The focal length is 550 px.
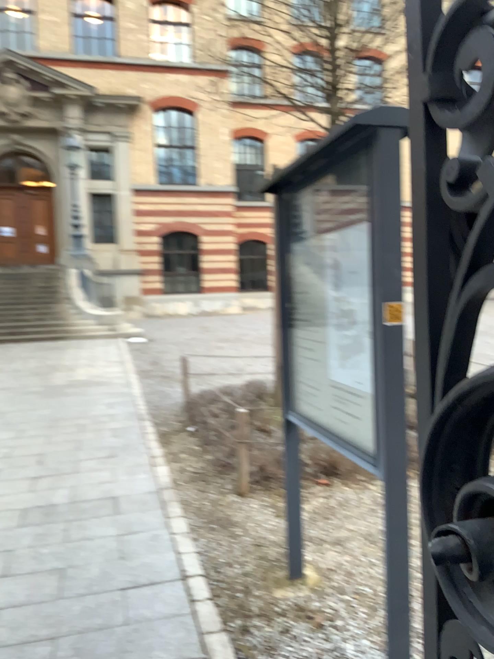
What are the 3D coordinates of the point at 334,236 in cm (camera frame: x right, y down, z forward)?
(35, -33, 216)

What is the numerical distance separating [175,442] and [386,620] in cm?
331

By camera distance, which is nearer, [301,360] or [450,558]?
[450,558]

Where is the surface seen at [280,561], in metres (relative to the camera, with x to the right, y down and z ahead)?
(0.18, 1.27, 2.94)

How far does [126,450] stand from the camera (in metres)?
4.69

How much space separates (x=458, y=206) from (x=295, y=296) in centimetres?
212

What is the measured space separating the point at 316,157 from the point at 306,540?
2127 mm

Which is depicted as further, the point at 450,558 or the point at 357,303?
the point at 357,303

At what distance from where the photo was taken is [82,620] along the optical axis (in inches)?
96.8

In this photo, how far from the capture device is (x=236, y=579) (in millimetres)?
2773

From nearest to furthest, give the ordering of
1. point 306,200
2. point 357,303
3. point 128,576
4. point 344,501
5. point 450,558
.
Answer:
point 450,558 → point 357,303 → point 306,200 → point 128,576 → point 344,501

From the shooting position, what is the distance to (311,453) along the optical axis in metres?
4.49

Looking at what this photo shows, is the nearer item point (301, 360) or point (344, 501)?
point (301, 360)

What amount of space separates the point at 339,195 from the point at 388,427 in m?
0.90

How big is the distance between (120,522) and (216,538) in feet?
2.08

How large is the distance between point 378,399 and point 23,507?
9.31ft

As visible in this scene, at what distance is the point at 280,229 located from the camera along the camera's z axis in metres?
2.66

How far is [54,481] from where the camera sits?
13.4 ft

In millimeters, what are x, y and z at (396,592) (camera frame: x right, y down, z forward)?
(477, 855, 1752)

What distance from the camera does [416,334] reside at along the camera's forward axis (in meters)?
0.51

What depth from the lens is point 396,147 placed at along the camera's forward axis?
167 centimetres

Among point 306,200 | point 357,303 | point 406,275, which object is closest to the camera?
point 406,275

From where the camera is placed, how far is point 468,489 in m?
0.43
